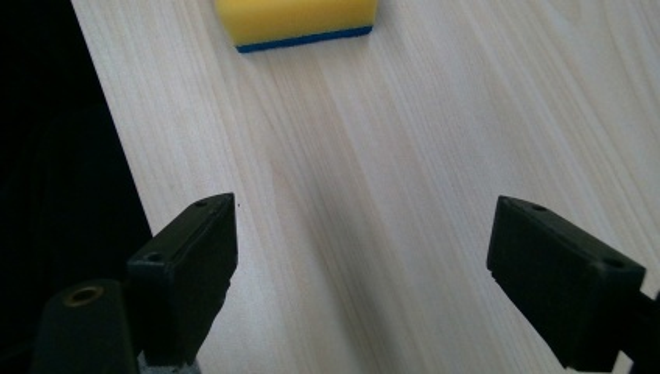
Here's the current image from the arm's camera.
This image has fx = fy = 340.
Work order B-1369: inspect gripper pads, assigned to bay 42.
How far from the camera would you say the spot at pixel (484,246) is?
161mm

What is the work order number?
B-1369

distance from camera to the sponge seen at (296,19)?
148mm

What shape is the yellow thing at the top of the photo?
A rectangular block

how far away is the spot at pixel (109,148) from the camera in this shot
263mm

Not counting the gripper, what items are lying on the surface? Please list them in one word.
Sponge

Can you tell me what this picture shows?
A yellow sponge with a dark blue bottom layer sits on a pale wood-grain surface, with two black gripper fingers in the foreground.

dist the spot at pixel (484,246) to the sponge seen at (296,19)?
136mm

